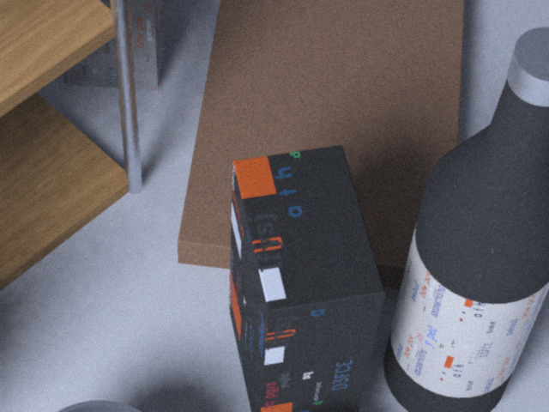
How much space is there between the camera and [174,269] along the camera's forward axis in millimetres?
864

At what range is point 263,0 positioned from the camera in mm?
954

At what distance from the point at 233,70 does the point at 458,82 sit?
15.2 cm

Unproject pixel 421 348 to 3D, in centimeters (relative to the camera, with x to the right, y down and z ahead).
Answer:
(8.1, 7.9, 75.3)

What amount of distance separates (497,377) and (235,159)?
0.740ft

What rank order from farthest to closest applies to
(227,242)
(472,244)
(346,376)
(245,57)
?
(245,57) > (227,242) > (346,376) > (472,244)

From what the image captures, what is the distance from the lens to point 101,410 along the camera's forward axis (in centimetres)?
73.5

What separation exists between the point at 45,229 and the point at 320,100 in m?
0.199

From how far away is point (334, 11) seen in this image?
3.120ft

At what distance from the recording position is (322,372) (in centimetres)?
73.8

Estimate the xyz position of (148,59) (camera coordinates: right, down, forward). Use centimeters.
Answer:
(-8.4, -9.8, 91.2)

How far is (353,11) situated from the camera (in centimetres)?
95.2

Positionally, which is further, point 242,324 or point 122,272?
point 122,272

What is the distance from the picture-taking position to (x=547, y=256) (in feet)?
2.168

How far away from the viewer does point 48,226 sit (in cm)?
86.5

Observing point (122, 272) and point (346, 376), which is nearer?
point (346, 376)

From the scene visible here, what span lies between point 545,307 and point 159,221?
9.92 inches

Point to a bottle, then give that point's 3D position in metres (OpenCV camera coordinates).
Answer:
[478, 253], at (0.098, 0.023, 0.656)
